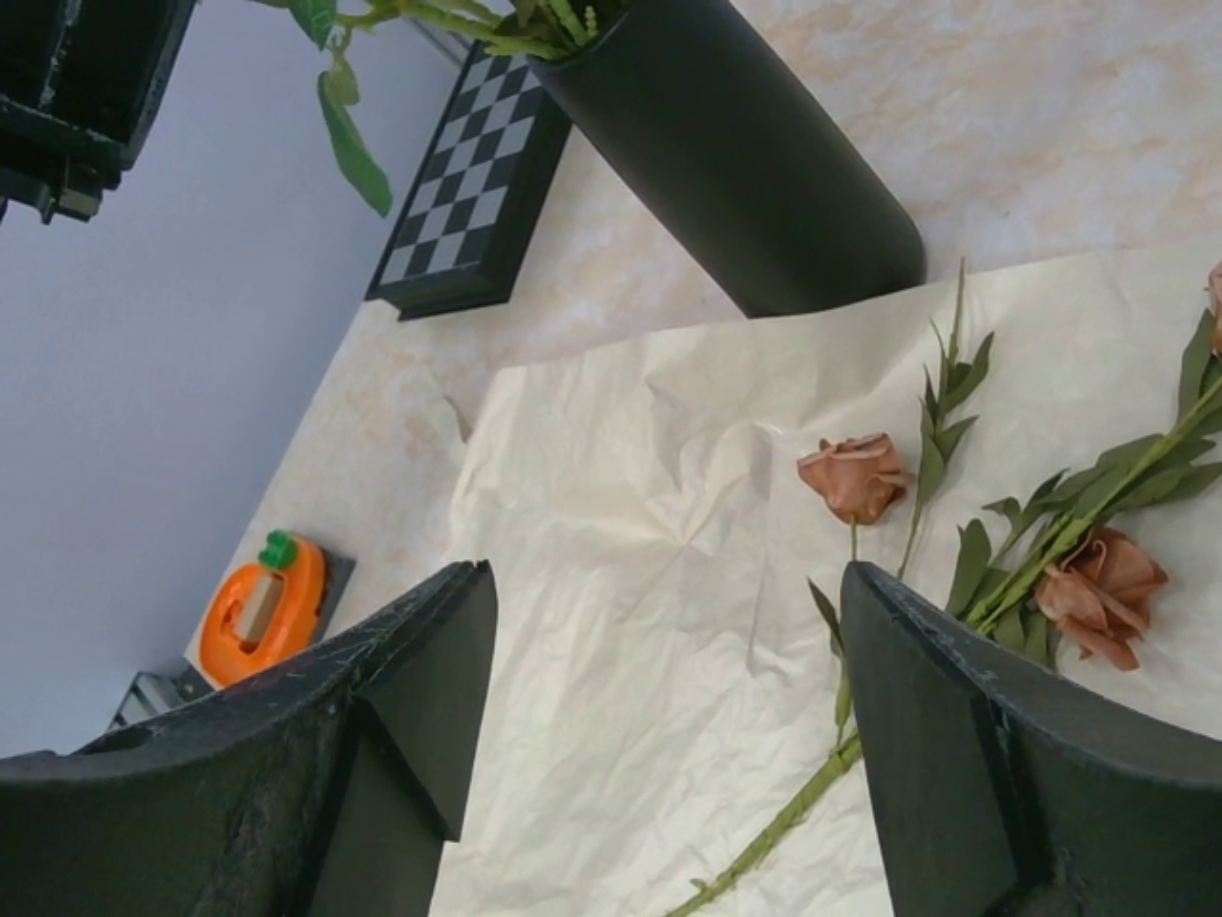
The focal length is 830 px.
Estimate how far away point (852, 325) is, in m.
0.41
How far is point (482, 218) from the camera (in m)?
0.67
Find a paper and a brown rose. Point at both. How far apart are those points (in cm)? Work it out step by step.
Paper: at (652, 530), depth ≈ 47.4 cm
Brown rose: at (1096, 591), depth ≈ 28.9 cm
Offset across the image ≈ 16.4 cm
Depth offset = 47.4 − 28.9 = 18.5 cm
Straight-line distance = √(offset across the image² + depth offset²) = √(16.4² + 18.5²) = 24.7 cm
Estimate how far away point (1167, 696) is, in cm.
29.4
